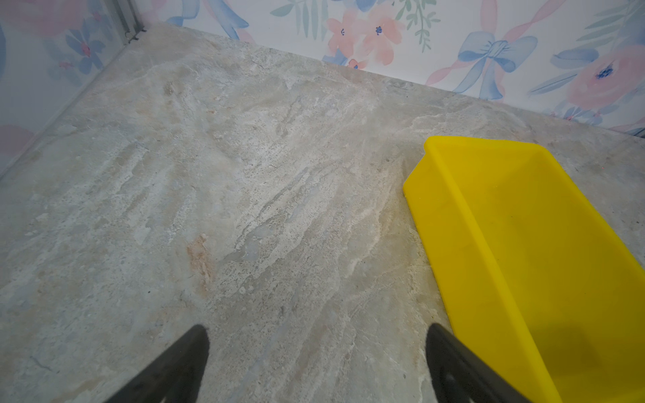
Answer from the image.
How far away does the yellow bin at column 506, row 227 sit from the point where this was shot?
30.6 cm
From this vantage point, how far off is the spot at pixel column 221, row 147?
28.9 cm
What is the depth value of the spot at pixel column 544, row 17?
39.6 cm
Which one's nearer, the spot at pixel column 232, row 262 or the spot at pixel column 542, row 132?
the spot at pixel column 232, row 262
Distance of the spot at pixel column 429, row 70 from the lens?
46.9 cm
